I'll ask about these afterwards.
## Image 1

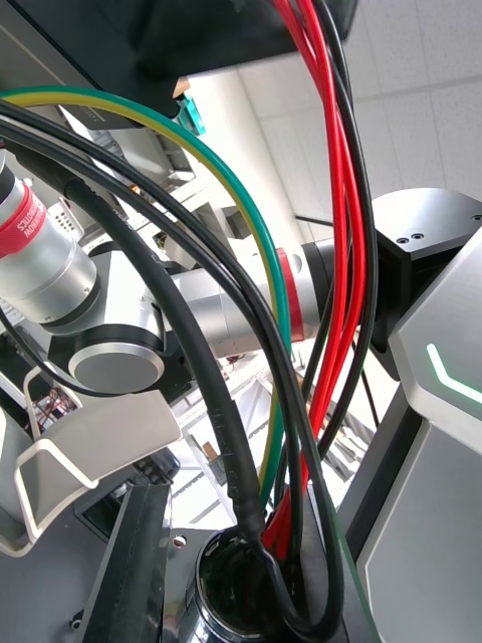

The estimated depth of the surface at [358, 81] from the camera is 2.017 metres.
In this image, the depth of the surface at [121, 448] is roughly 1.188 metres.
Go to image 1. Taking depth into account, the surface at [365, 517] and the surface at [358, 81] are 2.329 metres apart.
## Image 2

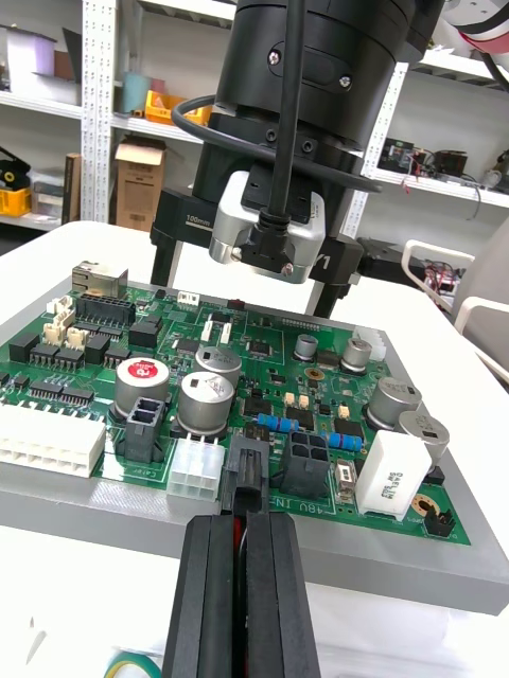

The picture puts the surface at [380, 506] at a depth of 0.120 metres.
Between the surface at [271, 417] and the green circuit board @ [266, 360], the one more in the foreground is the surface at [271, 417].
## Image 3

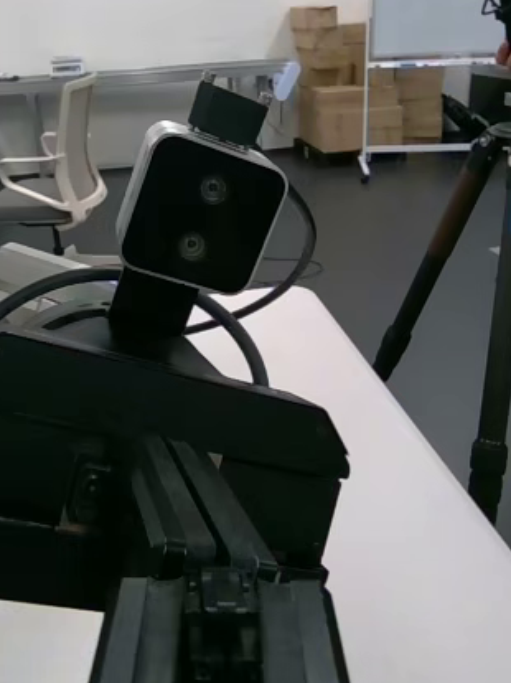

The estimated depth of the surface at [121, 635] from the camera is 0.093 metres.
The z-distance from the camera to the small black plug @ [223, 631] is 0.096 metres.
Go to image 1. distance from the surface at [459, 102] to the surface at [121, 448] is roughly 1.942 metres
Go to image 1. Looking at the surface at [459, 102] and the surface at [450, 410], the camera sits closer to the surface at [450, 410].
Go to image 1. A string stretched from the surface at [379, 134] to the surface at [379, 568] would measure 2.374 metres.
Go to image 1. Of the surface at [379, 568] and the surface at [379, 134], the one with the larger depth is the surface at [379, 134].
